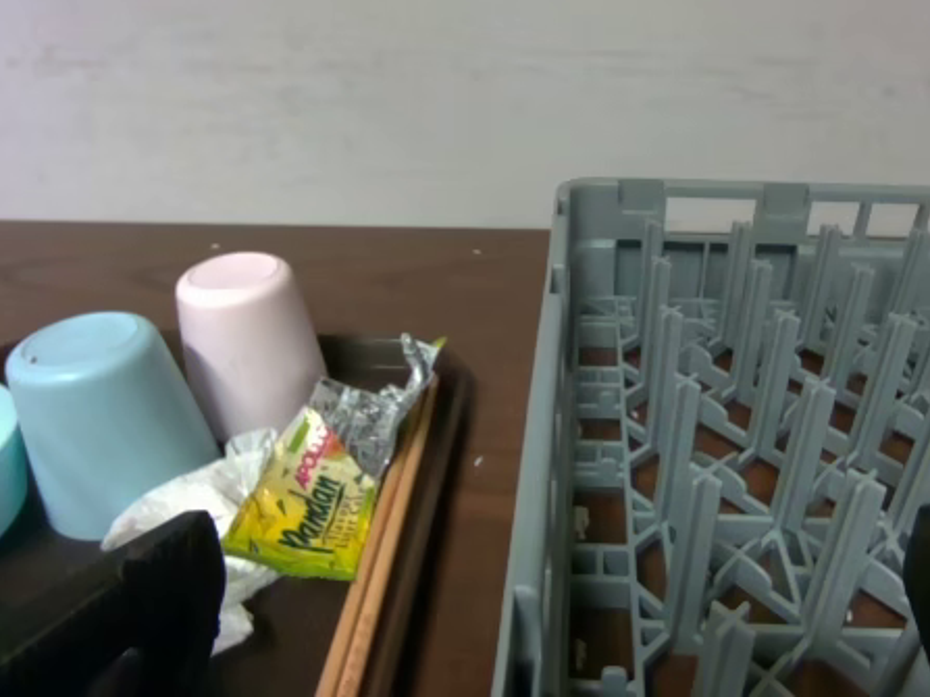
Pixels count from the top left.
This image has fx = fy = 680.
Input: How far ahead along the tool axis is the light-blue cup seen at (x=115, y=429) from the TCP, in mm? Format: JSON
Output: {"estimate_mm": 165}
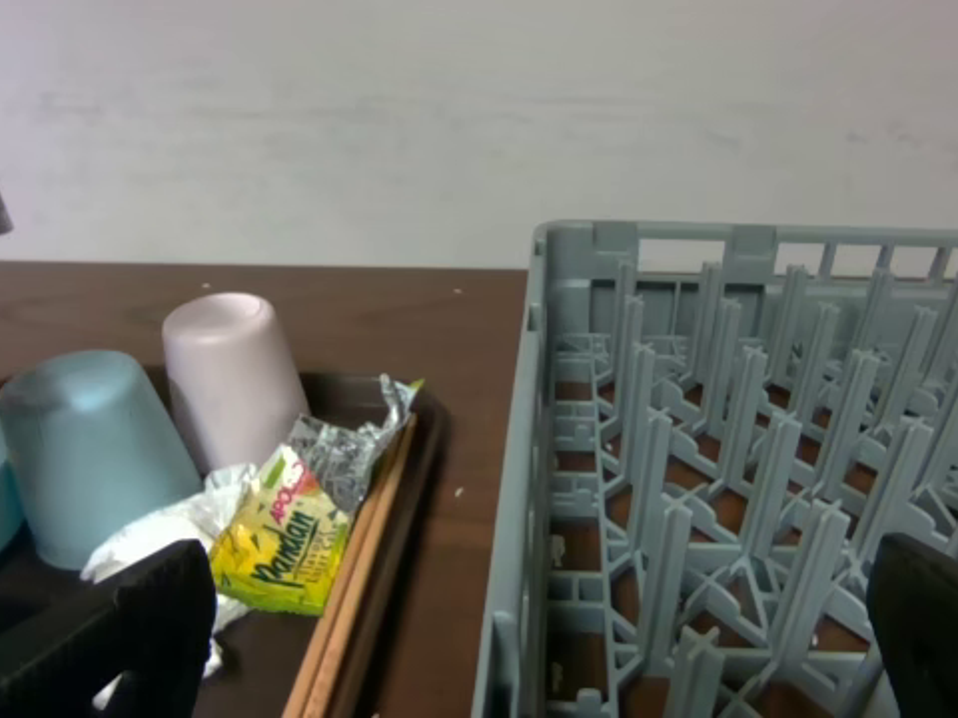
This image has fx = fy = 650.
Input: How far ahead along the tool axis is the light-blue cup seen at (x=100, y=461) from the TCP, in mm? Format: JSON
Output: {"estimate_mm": 164}
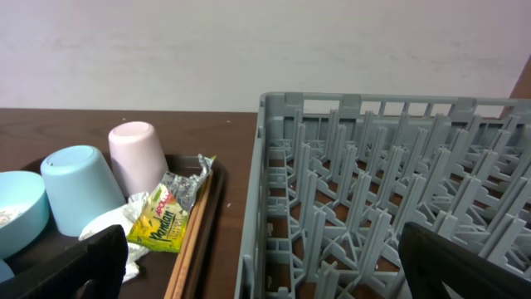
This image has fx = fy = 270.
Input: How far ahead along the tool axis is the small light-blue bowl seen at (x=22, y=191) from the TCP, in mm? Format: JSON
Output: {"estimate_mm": 208}
